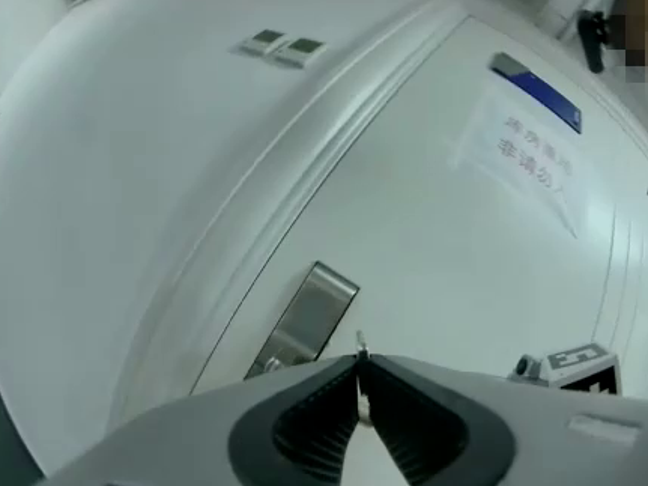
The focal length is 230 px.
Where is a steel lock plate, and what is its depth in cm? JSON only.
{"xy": [305, 318], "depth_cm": 27.8}
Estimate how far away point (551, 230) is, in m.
0.329
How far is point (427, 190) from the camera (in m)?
0.332
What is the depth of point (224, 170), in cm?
31.2
